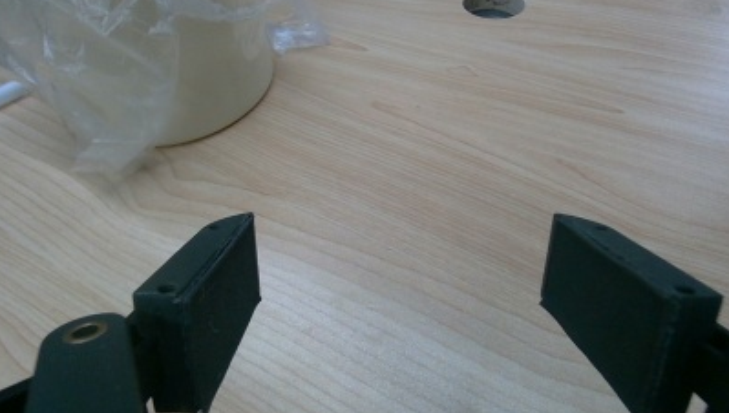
I want to know how far the spot at pixel column 592, row 309 is from the camera. No need to be exact. Answer: Roughly 8 cm.
Report the depth value at the spot at pixel column 267, row 298. No need to be exact. Answer: Roughly 18 cm.
Camera-wise, the spot at pixel column 73, row 53 or the spot at pixel column 169, row 307, which is closer? Answer: The spot at pixel column 169, row 307.
Estimate depth: the spot at pixel column 331, row 33. No need to be exact. Answer: Roughly 31 cm.
I'm checking: the spot at pixel column 26, row 349 further than 40 cm from the camera? Answer: No.
Say the depth of the spot at pixel column 406, row 205. No need to be exact. Answer: Roughly 21 cm.
